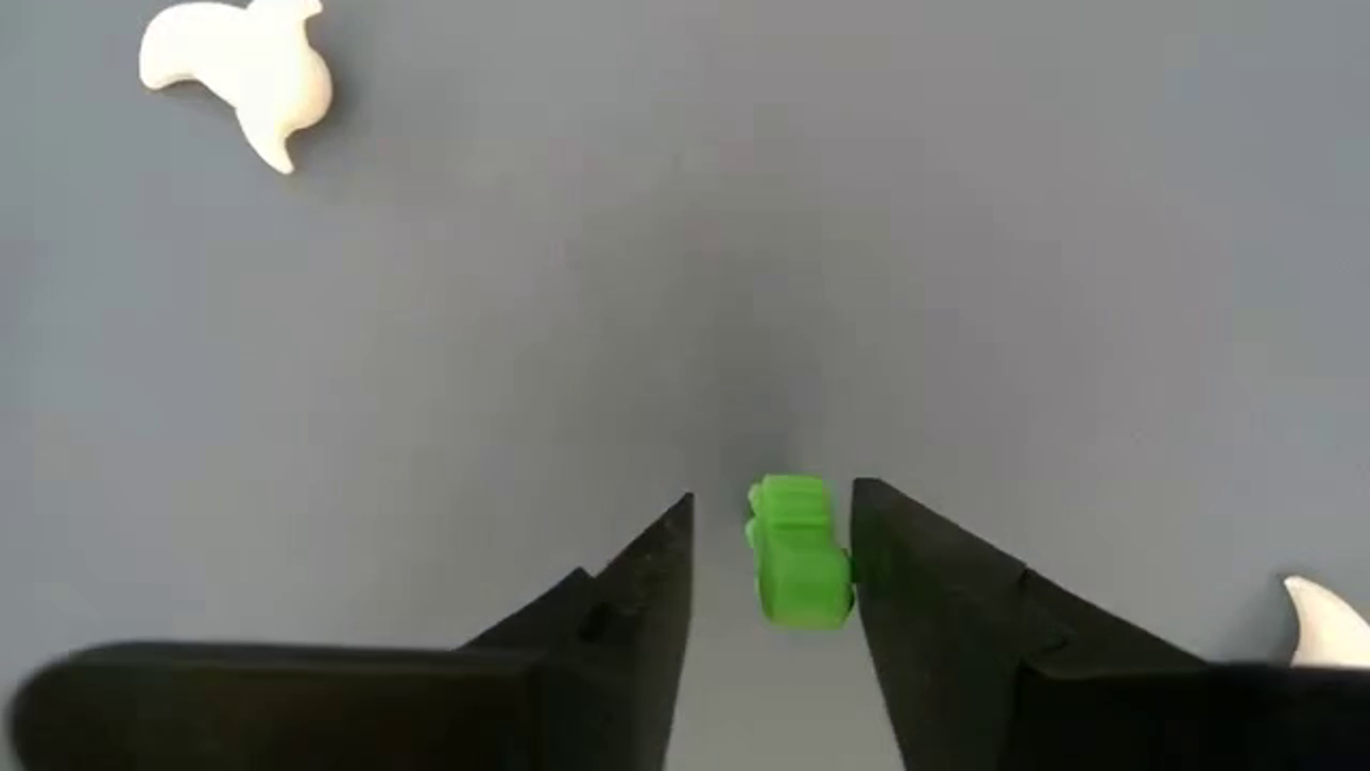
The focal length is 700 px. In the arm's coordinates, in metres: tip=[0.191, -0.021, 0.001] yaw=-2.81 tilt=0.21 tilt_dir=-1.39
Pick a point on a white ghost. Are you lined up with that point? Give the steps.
White ghost: at (236, 63)
Where the gripper would land: (754, 513)
Gap right in the image ≈ -0.077 m
Gap up in the image ≈ 0.069 m
Image right, in the arm's axes = (cos(yaw), sin(yaw)) = (cos(-2.81), sin(-2.81)) = (-0.946, -0.326)
Image up, in the arm's axes = (-sin(yaw), cos(yaw)) = (0.326, -0.946)
Move = gap right · image right + gap up · image up = -0.077 · (-0.946, -0.326) + 0.069 · (0.326, -0.946) = (0.095, -0.040) m
Target = tip + move = (0.191, -0.021) + (0.095, -0.040) = (0.286, -0.061) m
Distance to move = √(0.095² + (-0.040)²) = 0.103 m
Lined up (within 0.02 m)? 0.103 ≥ 0.02, so no
